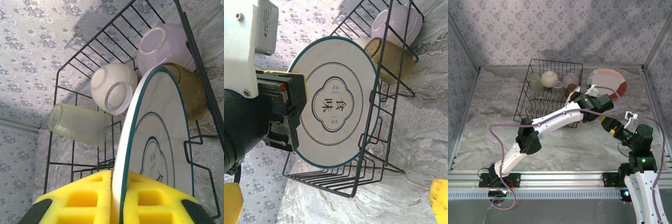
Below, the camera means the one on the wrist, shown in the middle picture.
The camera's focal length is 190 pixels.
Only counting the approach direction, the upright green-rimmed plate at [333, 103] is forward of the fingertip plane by 20 centimeters.
